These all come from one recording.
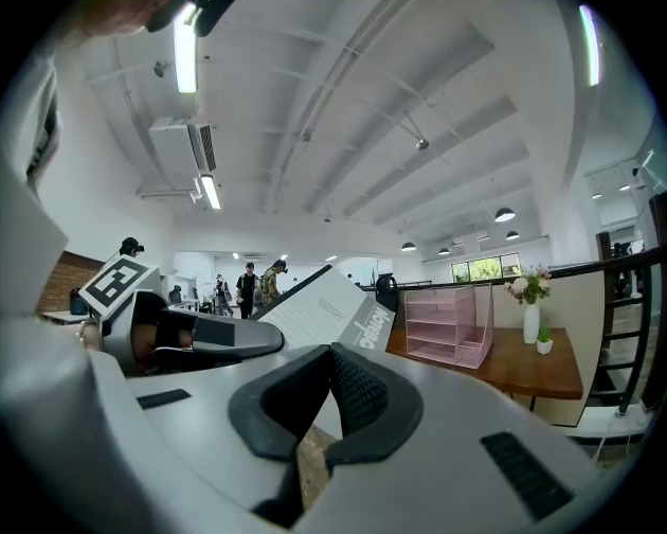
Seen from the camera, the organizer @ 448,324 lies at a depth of 0.51 m.
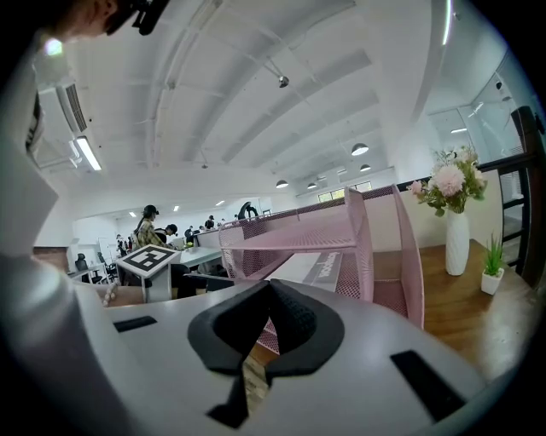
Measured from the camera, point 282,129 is 3.53 m away.
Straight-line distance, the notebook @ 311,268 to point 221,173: 5.11 m.
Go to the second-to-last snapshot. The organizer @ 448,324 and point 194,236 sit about 5.52 m from each other.
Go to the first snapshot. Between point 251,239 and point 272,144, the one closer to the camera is point 272,144.
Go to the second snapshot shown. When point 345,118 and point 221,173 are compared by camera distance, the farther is point 221,173.
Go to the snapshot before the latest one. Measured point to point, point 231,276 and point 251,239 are 2.37 m apart.
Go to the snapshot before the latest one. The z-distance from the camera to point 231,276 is 5.66 m.
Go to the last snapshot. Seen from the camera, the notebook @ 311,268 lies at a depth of 0.24 m.
